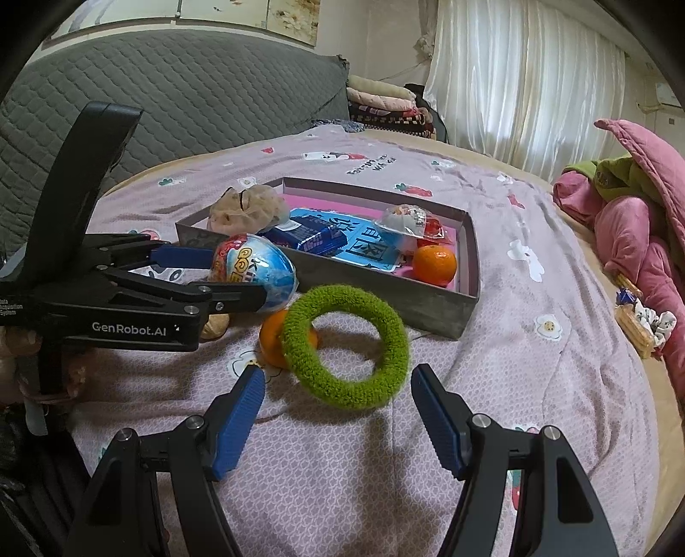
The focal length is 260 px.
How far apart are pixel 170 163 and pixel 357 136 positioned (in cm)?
72.9

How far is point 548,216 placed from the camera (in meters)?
0.45

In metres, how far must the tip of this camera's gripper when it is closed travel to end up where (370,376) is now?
0.03

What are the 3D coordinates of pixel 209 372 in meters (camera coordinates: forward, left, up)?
(0.152, 0.085, -0.048)

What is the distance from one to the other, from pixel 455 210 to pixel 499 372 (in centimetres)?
25.4

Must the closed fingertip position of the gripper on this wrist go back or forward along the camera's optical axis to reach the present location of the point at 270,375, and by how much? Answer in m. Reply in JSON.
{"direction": "forward", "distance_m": 0.028}

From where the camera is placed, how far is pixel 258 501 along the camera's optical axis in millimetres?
94

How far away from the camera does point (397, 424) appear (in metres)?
0.13

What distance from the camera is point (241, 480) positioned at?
101 mm

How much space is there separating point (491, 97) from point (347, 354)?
289.7 centimetres

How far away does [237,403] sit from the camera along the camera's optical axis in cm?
8.7

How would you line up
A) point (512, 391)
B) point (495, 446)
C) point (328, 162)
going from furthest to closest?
point (328, 162) > point (512, 391) > point (495, 446)

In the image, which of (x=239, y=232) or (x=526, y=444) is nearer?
(x=526, y=444)

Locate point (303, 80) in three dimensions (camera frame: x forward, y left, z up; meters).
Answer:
(1.058, 0.199, 1.200)

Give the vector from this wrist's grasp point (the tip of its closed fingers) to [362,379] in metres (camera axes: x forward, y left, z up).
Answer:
(0.022, -0.012, -0.011)

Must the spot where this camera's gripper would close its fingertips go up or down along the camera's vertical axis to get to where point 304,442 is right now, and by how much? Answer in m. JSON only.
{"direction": "down", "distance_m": 0.039}

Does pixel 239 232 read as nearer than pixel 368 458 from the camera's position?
No

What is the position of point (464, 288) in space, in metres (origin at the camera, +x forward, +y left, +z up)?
(0.210, -0.107, 0.010)

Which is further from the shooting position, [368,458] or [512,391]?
[512,391]

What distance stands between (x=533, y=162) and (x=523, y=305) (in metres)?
2.75

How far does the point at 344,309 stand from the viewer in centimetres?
15.6

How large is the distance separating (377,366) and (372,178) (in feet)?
1.54

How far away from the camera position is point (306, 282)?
207 millimetres

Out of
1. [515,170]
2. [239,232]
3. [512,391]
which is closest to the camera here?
[512,391]

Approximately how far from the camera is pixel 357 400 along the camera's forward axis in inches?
4.92

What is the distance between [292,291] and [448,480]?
15.4 cm

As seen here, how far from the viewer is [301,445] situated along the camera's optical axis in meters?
0.12
